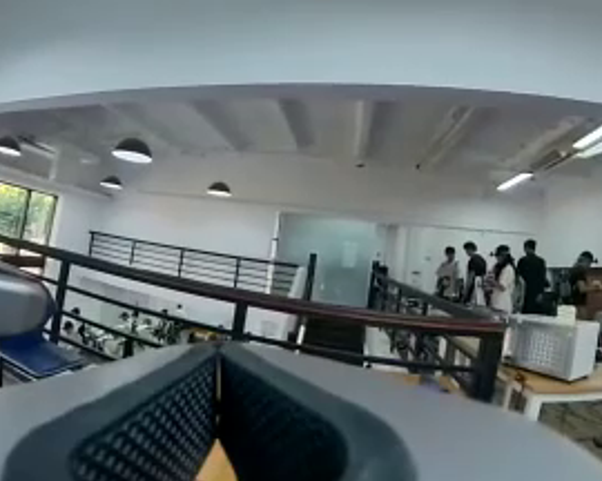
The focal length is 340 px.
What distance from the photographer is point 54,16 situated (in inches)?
77.46

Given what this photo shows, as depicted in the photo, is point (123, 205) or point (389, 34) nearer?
point (389, 34)

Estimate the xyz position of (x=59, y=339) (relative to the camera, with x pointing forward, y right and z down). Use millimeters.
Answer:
(1875, -1549, 734)

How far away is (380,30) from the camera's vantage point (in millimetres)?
1701

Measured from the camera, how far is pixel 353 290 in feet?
21.900

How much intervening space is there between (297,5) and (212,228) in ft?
15.758

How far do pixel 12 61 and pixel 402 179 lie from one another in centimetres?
608.0

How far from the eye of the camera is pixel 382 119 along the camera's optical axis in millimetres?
4863

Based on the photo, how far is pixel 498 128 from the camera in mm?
4648

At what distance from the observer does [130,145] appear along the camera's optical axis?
3438 millimetres

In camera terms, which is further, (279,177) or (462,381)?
(279,177)

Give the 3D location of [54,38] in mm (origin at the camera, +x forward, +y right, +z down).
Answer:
(1950, -1994, -1632)

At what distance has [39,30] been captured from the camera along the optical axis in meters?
1.976

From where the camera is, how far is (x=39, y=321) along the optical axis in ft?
0.408

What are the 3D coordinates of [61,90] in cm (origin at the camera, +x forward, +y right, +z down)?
(188.8, -174.4, -107.3)

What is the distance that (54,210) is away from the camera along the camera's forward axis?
5.194m

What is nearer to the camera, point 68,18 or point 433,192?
point 68,18

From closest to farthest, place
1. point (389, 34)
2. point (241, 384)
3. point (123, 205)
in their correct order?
point (241, 384) → point (389, 34) → point (123, 205)

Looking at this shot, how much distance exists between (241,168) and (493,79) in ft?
16.447

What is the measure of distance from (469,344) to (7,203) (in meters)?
6.672

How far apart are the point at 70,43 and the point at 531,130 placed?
19.176 feet

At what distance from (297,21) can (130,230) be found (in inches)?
216.43

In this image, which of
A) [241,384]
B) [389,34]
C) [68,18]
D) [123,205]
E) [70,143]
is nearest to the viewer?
[241,384]
